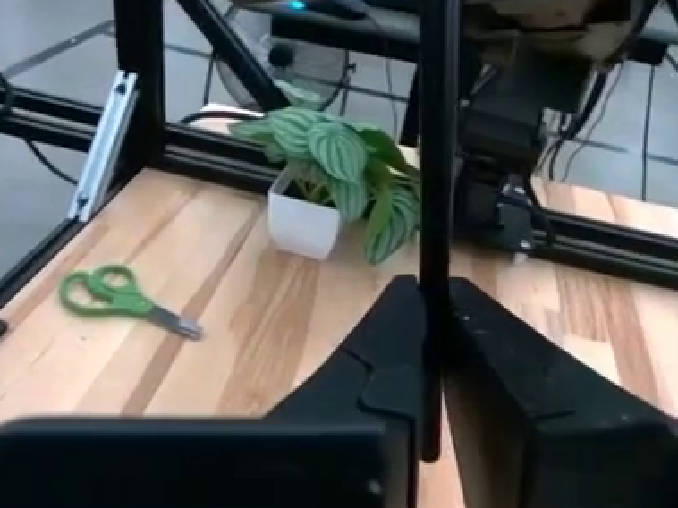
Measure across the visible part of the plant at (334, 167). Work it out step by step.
Actual size: about 8.8 cm
Opposite edges: (306, 197), (373, 127)
Apparent size = sqrt((373 - 306)^2 + (197 - 127)^2) = 97 px
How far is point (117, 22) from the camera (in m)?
0.55
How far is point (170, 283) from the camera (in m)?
0.50
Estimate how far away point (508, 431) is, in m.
0.06
